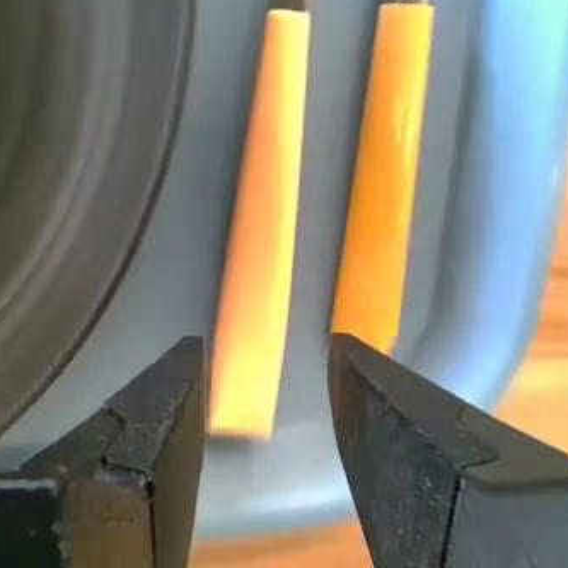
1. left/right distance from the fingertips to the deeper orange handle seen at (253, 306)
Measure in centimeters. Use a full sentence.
Seen from the wrist camera, the deeper orange handle seen at (253, 306) is offset from the fingertips by 0.2 cm to the left.
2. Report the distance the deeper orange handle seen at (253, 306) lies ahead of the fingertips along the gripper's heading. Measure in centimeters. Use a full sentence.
To be level with the deeper orange handle seen at (253, 306), the gripper must still advance 3.5 cm.
